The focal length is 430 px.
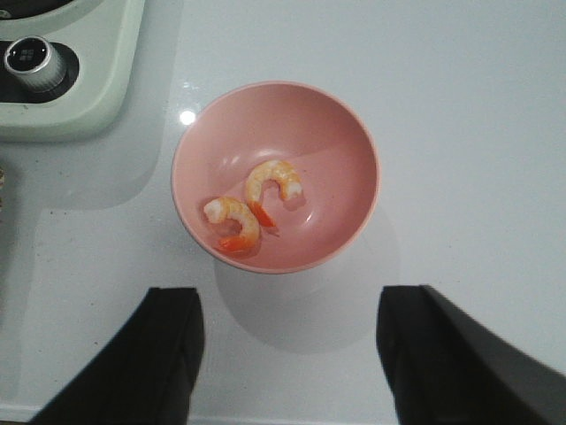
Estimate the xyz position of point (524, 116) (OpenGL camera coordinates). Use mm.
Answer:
(202, 71, -363)

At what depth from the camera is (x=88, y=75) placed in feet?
1.020

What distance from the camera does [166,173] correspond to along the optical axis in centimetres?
35.2

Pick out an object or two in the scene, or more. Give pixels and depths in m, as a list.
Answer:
- pink bowl (354, 159): 0.304 m

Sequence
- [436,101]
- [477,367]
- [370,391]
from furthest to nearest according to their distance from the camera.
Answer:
[436,101] → [370,391] → [477,367]

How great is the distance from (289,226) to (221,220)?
51 millimetres

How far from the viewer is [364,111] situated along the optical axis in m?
0.368

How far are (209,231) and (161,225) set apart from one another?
0.205ft

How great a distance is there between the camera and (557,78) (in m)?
0.375

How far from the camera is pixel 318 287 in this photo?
31.9cm

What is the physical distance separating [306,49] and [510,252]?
0.237m

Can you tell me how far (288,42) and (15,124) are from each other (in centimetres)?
22.9

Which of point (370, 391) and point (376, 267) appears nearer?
point (370, 391)

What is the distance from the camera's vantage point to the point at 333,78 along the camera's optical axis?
1.247 feet

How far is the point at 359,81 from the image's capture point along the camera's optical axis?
1.240ft

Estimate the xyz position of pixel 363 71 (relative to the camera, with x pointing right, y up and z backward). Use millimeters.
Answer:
(72, 114, -382)

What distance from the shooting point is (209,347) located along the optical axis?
305 mm

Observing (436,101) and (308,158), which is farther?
(436,101)
